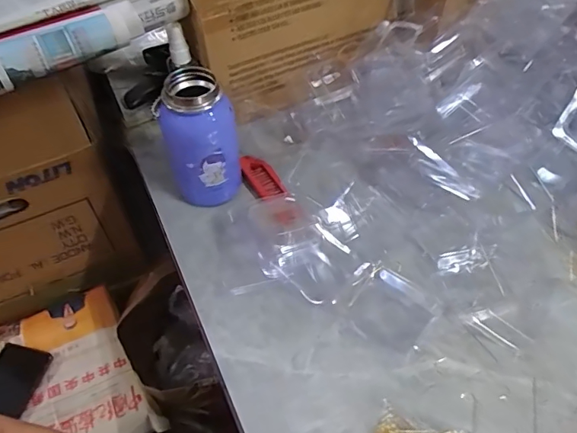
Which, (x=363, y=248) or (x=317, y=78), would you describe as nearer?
(x=363, y=248)

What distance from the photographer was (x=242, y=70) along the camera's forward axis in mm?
569

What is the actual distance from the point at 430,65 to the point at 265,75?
0.663 ft

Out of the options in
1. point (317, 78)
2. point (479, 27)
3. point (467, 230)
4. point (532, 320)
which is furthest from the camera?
point (317, 78)

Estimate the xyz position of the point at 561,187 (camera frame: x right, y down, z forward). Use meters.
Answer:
(0.300, -0.031, 0.508)

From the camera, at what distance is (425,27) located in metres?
0.570

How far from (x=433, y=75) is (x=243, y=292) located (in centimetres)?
33.7

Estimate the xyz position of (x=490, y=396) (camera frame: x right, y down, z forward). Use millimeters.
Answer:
(172, 153, 392)

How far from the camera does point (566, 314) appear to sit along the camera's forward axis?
1.441ft

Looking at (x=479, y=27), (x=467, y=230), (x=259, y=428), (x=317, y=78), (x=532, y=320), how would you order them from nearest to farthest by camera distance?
(x=259, y=428)
(x=532, y=320)
(x=467, y=230)
(x=479, y=27)
(x=317, y=78)

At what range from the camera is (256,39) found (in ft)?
1.802

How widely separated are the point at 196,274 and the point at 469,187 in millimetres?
309

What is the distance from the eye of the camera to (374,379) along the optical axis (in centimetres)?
40.4

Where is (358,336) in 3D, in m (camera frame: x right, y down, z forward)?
(0.065, 0.112, 0.429)

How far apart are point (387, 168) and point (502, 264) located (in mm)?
158

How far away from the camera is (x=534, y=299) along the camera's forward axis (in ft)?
1.469

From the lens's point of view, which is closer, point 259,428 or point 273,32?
point 259,428

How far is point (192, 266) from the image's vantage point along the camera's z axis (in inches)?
19.19

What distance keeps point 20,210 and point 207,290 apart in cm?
35.3

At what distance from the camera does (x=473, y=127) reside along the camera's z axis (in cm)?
50.4

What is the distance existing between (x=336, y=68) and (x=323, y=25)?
6.3 centimetres

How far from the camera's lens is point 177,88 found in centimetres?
46.7
